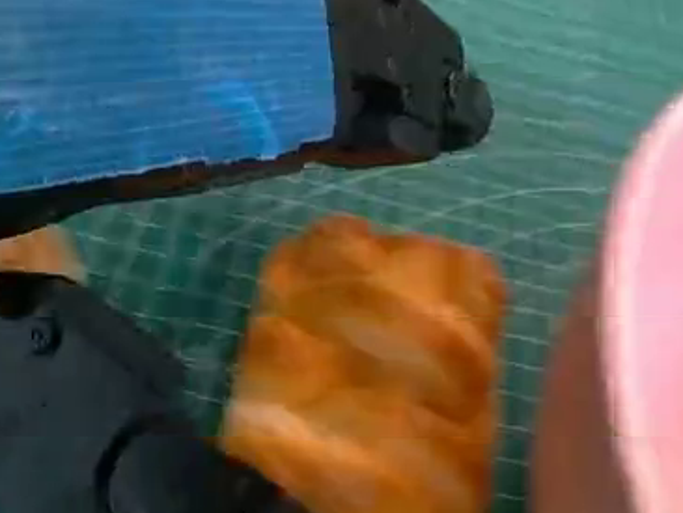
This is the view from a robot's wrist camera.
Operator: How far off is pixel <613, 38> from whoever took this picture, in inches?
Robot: 12.5 in
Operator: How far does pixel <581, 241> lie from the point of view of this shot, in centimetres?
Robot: 24.1 cm
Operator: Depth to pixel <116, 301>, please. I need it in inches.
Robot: 7.5 in
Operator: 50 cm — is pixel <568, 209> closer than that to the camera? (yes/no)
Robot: yes
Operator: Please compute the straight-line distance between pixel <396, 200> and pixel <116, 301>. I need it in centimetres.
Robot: 9.2 cm
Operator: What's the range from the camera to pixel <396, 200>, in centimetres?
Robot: 23.4 cm
